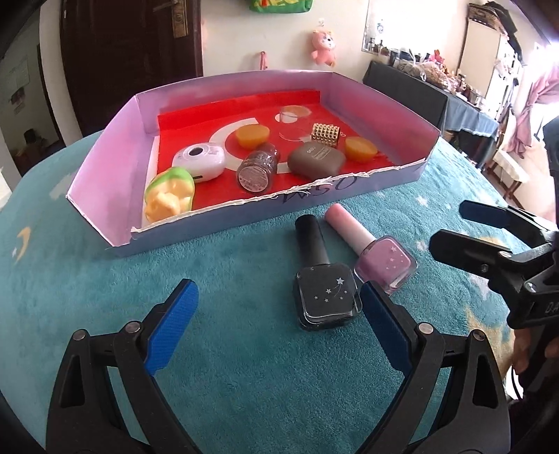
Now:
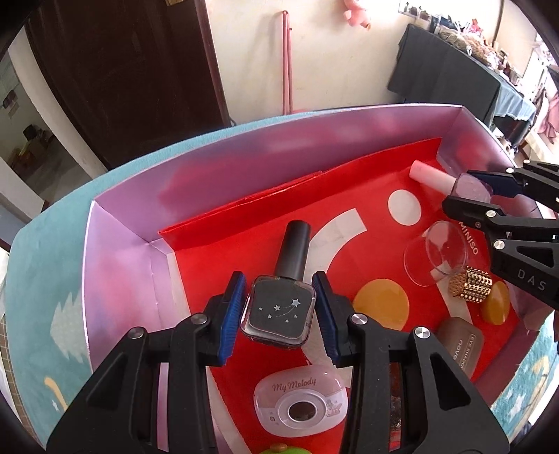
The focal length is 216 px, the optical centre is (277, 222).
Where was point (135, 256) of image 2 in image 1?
[140, 130]
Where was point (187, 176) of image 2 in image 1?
[177, 93]
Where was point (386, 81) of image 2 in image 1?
hidden
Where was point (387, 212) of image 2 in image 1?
[274, 118]
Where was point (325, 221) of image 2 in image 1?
[236, 121]
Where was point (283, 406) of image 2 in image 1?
[187, 150]
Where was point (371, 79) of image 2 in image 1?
hidden
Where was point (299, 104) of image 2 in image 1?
hidden
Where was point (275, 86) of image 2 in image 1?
hidden
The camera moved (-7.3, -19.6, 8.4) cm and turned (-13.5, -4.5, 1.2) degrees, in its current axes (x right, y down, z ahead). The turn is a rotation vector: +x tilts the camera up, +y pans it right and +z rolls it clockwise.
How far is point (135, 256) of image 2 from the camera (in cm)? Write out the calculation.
Match in image 1: (140, 130)
Lens distortion: too large to triangulate
Depth by eye ≈ 12.4 cm
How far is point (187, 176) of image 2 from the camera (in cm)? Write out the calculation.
Match in image 1: (177, 93)
Lens distortion: too large to triangulate
Depth by eye ≈ 10.9 cm
